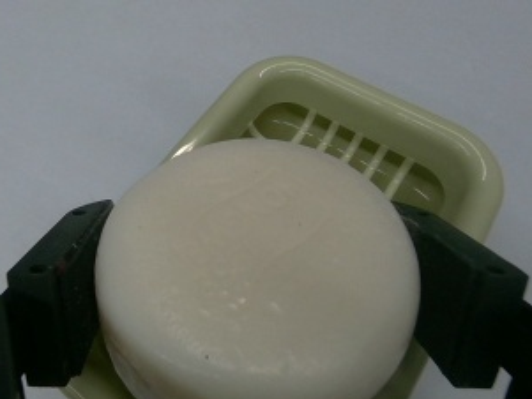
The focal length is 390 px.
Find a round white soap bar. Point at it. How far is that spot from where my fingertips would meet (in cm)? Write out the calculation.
Where the fingertips would meet: pixel (243, 234), depth ~ 11.2 cm
Round white soap bar: pixel (258, 274), depth ~ 6.8 cm
Forward = object depth - fingertip depth = 6.8 - 11.2 = -4.4 cm
Right of the fingertips ~ -0.1 cm
Down from the fingertips ~ 0.5 cm
Total distance = sqrt(forward**2 + right**2 + down**2) = sqrt((-4.4)**2 + (-0.1)**2 + 0.5**2) = 4.4 cm
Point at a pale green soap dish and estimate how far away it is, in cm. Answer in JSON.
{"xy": [292, 101], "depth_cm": 13.2}
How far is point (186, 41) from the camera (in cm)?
17.8
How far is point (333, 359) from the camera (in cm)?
6.0
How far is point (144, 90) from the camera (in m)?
0.168
